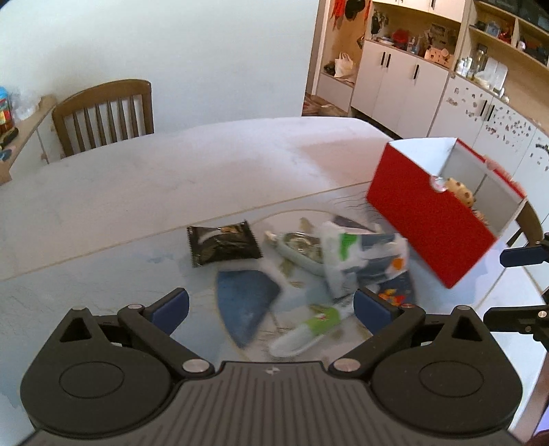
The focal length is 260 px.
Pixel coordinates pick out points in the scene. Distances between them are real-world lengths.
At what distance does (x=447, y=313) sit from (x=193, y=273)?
0.32 meters

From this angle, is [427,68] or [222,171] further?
[427,68]

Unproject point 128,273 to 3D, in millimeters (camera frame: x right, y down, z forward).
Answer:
(-168, 52, 257)

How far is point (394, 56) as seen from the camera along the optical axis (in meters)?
1.75

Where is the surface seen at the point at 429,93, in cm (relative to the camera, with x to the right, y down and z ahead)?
(131.6, -114.6, 162.3)

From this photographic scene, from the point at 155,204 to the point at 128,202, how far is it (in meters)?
0.05

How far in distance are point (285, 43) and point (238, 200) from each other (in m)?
1.13

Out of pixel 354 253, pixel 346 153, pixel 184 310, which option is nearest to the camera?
pixel 184 310

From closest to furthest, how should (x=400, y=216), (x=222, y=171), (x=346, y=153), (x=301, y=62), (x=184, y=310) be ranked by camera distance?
(x=184, y=310), (x=400, y=216), (x=222, y=171), (x=346, y=153), (x=301, y=62)

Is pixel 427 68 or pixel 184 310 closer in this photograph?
pixel 184 310

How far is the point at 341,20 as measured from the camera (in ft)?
7.17

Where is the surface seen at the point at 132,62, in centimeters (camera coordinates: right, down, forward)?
(-59.2, -69.4, 76.8)

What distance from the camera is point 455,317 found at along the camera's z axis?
7.3cm

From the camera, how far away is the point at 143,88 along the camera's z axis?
0.81 m

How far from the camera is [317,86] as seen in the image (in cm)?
288.7

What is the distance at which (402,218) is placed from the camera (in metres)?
0.34

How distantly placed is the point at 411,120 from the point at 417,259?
2.15 metres

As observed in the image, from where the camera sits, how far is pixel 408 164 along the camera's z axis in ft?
1.00

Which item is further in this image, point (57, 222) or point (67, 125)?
point (67, 125)

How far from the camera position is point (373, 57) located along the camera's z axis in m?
1.96

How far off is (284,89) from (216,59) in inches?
16.91

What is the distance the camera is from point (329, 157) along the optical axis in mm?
482

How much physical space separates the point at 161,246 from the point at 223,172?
0.17 m
